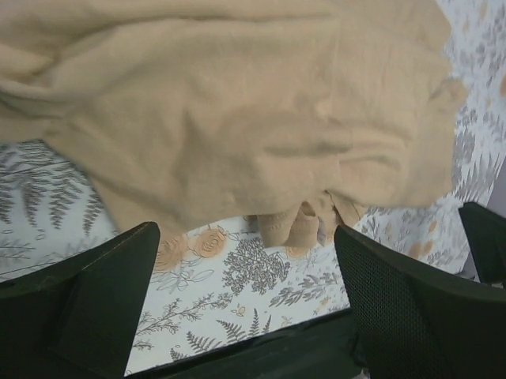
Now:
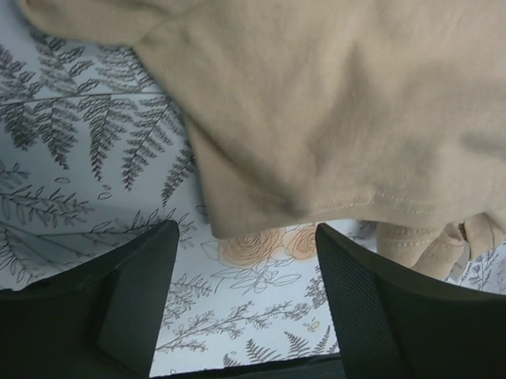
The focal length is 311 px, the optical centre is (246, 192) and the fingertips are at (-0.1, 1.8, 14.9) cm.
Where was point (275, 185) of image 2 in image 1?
[160, 204]
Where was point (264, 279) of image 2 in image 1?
[183, 278]
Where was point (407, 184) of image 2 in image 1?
[249, 185]
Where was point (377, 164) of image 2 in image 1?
[222, 177]
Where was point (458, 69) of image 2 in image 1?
[257, 110]
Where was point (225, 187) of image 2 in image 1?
[128, 214]
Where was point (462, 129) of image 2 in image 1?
[261, 145]
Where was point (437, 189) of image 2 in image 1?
[270, 184]
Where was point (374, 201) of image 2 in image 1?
[236, 202]
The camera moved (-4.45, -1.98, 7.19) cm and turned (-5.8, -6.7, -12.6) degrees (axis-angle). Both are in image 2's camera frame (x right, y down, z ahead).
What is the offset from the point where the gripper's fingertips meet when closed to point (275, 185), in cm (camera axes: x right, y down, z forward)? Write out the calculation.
Same point in image 1: (160, 204)
Lens distortion: small
With the camera's turn undone = (160, 204) rotated by (5.8, 6.7, 12.6) degrees = (200, 158)
Shift in x = 200 − 275 = -75 px
Pixels from centre = 200 − 246 = -46 px
Depth = (focal length × move right − pixels from centre × move ahead) / shift = (311 × (-4.45) − (-46) × 7.19) / (-75) = (-1383.95 − (-330.74)) / (-75) = -1053.21 / (-75) = 14.0 cm
Right of the camera = (x − centre x) × depth / focal length = (275 − 246) × 14.0 / 311 = 1.3 cm
Down from the camera = (y − centre y) × depth / focal length = (185 − 192) × 14.0 / 311 = -0.3 cm
Offset = (right, down, depth) − fingertips = (1.3, -0.3, 14.0) − (-0.1, 1.8, 14.9) = (1.4, -2.1, -0.9) cm
Is that point where the fingertips would close? no
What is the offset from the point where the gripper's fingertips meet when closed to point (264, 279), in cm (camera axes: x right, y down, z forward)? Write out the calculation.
Same point in image 1: (183, 278)
Lens distortion: small
With the camera's turn undone = (183, 278) rotated by (5.8, 6.7, 12.6) degrees = (208, 233)
Shift in x = 208 − 264 = -56 px
Pixels from centre = 208 − 246 = -38 px
Depth = (focal length × move right − pixels from centre × move ahead) / shift = (311 × (-4.45) − (-38) × 7.19) / (-56) = (-1383.95 − (-273.22)) / (-56) = -1110.73 / (-56) = 19.8 cm
Right of the camera = (x − centre x) × depth / focal length = (264 − 246) × 19.8 / 311 = 1.1 cm
Down from the camera = (y − centre y) × depth / focal length = (279 − 192) × 19.8 / 311 = 5.5 cm
Offset = (right, down, depth) − fingertips = (1.1, 5.5, 19.8) − (-0.1, 1.8, 14.9) = (1.2, 3.7, 4.9) cm
Is that point where the fingertips would close? no
